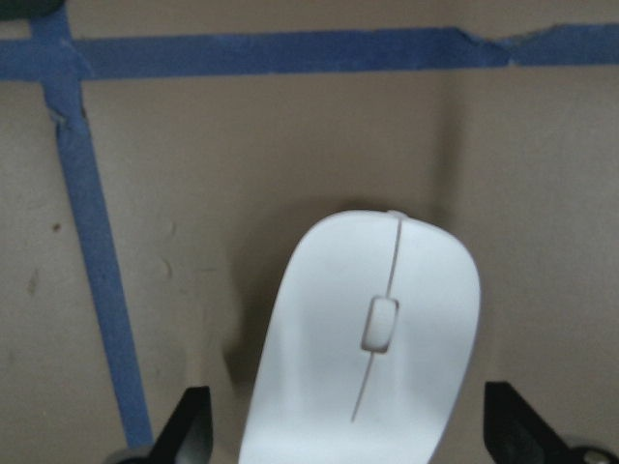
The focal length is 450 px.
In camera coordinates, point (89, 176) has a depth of 12 centimeters.
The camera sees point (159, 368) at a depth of 15 centimeters.
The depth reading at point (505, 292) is 14 centimeters.
